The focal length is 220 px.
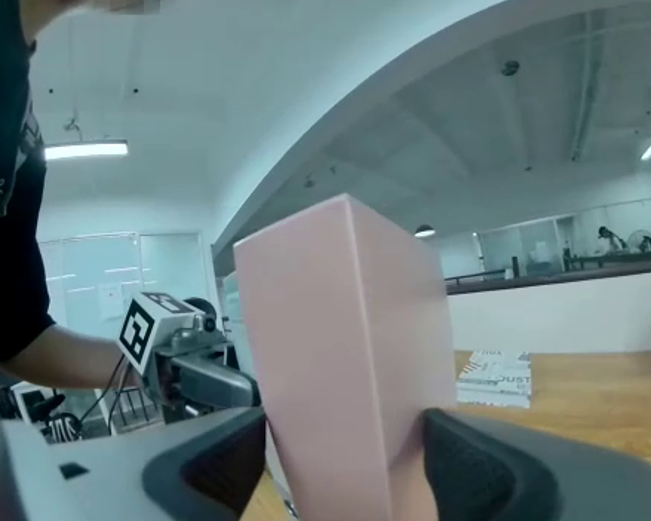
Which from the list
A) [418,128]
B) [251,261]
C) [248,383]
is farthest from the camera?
[418,128]

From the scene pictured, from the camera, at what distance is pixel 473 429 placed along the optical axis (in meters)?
0.049

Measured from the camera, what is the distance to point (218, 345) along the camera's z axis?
0.239m

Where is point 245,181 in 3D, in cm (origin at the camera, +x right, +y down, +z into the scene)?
(-86.0, -85.8, 235.0)

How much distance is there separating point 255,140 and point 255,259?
2.493m

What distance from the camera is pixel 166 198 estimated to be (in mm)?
3043

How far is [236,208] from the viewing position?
2565mm

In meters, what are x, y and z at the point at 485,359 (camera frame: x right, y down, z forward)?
(0.446, 0.265, 0.489)

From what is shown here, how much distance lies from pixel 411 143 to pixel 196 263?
4.077 m

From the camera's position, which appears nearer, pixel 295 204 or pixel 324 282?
pixel 324 282

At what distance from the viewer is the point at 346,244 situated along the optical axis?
6.8 cm

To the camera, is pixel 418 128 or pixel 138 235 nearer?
pixel 138 235

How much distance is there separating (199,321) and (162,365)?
69 mm

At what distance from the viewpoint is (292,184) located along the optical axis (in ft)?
14.782

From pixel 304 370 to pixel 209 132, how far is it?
145.52 inches

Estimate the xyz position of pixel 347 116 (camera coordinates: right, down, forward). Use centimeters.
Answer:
(12.9, -93.5, 135.1)

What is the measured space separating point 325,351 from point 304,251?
0.110 ft

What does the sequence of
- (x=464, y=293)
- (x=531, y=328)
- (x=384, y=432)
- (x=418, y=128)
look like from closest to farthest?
(x=384, y=432) < (x=531, y=328) < (x=464, y=293) < (x=418, y=128)

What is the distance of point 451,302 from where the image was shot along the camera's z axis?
73.6 centimetres

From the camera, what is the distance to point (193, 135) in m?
2.808

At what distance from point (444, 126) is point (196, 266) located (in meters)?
4.528

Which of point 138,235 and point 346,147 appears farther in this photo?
point 346,147

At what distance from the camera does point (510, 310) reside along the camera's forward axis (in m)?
0.574
